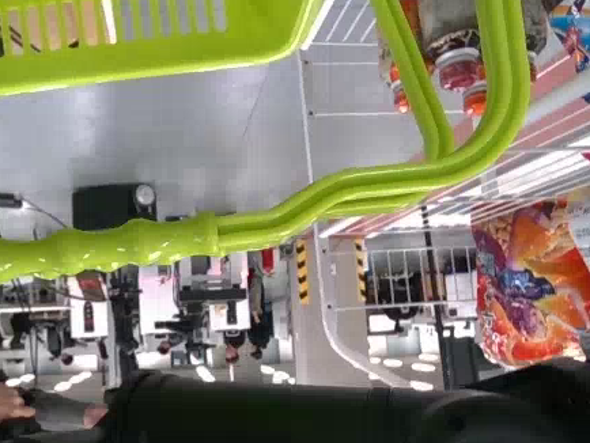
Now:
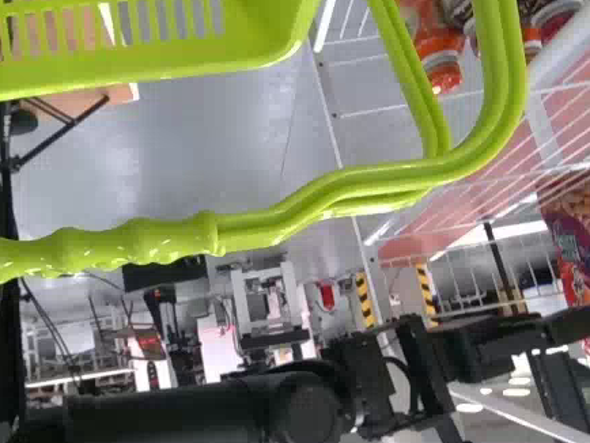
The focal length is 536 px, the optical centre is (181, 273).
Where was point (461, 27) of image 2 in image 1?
[434, 60]
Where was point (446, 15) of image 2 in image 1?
[424, 46]
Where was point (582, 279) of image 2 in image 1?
[493, 292]
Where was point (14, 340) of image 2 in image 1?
out of view
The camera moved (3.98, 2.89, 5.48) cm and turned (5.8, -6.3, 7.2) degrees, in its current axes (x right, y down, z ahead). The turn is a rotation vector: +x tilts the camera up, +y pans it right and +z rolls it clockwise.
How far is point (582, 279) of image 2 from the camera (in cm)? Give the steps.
In image 1: (493, 292)
Lens distortion: too large to triangulate
Depth ≈ 56.1 cm
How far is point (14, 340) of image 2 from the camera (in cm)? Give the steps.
In image 1: out of view, so can't triangulate
Depth ≈ 125.8 cm
